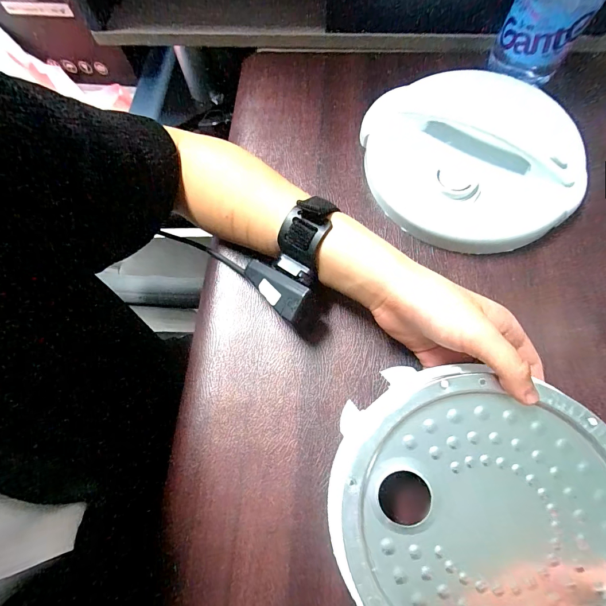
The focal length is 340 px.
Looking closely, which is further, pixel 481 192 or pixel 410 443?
pixel 481 192

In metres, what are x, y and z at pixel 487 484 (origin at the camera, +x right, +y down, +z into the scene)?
(0.119, 0.117, 0.218)

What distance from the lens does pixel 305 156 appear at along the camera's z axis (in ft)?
1.211

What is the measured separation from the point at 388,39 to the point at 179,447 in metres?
0.500

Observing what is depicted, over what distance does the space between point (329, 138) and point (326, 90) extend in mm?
70

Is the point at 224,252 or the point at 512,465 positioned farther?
the point at 224,252

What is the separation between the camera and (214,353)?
30.1 cm

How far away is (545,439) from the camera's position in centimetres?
21.8

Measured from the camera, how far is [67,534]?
174 millimetres

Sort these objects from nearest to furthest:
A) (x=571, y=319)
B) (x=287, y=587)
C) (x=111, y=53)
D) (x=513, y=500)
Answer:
(x=513, y=500), (x=287, y=587), (x=571, y=319), (x=111, y=53)

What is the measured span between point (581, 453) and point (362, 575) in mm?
158

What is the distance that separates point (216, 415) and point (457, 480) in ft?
0.613

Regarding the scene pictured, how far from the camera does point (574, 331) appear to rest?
297 mm

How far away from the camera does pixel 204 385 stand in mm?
293

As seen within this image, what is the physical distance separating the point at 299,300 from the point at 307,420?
103 mm

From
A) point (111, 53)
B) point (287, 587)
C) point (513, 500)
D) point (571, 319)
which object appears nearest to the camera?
point (513, 500)

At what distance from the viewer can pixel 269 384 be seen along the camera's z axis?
29.3 cm

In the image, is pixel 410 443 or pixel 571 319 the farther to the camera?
pixel 571 319

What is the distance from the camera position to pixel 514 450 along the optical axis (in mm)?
219

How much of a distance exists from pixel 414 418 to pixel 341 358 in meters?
0.085

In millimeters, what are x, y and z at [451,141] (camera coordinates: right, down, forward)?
(145, -158, 330)

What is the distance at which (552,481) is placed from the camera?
0.702ft

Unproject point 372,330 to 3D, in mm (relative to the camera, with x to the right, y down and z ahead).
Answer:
(62, 24, 303)
